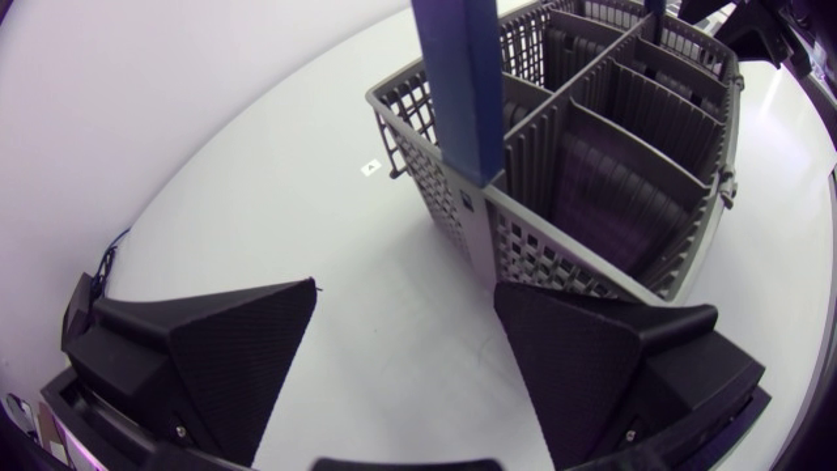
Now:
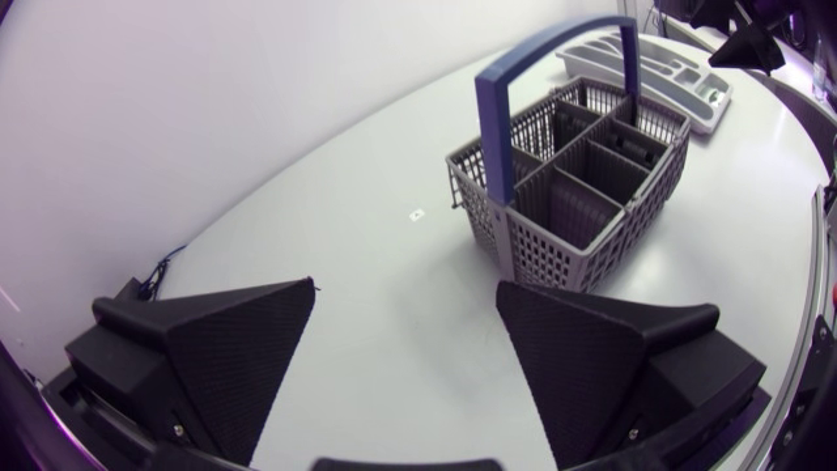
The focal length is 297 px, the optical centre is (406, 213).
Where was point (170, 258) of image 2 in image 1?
[116, 244]
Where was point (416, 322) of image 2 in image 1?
[368, 330]
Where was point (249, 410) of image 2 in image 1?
on the gripper
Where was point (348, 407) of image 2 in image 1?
[291, 444]
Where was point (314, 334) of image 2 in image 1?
hidden
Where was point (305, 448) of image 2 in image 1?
out of view
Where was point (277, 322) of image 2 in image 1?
on the gripper
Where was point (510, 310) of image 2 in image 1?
on the gripper
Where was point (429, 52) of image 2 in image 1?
out of view
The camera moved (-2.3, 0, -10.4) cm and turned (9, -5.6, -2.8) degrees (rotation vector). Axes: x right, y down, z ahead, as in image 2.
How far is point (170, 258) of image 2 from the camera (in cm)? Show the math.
Match in image 1: (116, 244)
Lens distortion: too large to triangulate
Estimated depth ≈ 59.0 cm
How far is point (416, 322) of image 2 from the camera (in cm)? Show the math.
Match in image 1: (368, 330)
Lens distortion: small
Without the rotation = (368, 330) rotated by (-9, 5.6, 2.8) degrees = (388, 385)
Parallax in y = 385 − 322 = 63 px
Pixels from centre = 385 − 213 = 172 px
Depth = (focal length × move down − pixels from centre × move ahead) ÷ parallax = (297 × 0 − 172 × (-10.4)) ÷ 63 = (0 − (-1788.8)) ÷ 63 = 1788.8 ÷ 63 = 28.4 cm
